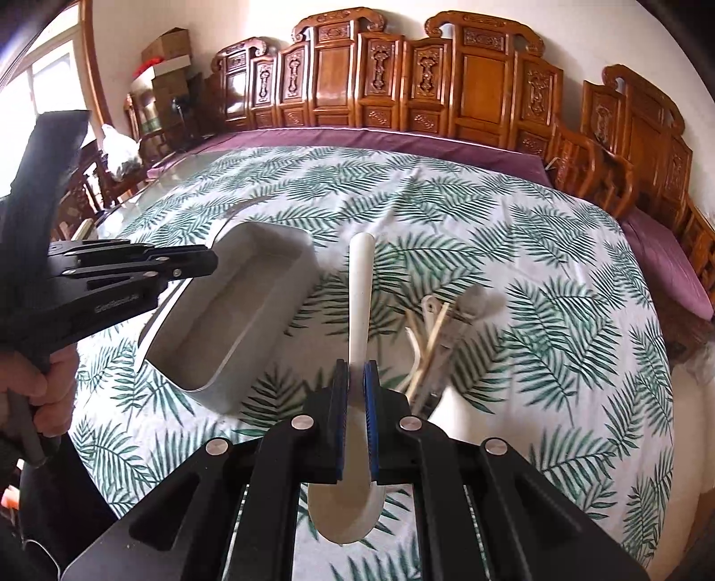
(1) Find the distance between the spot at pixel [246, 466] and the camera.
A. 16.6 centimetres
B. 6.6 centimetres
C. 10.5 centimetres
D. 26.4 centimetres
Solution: B. 6.6 centimetres
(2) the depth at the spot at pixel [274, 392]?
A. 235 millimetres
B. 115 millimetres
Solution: A. 235 millimetres
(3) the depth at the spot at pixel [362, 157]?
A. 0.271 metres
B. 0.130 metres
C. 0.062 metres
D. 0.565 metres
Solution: D. 0.565 metres
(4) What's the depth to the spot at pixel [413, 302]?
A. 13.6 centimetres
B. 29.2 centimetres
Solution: B. 29.2 centimetres
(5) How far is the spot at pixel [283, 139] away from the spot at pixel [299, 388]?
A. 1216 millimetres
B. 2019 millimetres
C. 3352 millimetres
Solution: A. 1216 millimetres
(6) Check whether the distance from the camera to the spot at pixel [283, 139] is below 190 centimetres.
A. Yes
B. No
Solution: A. Yes
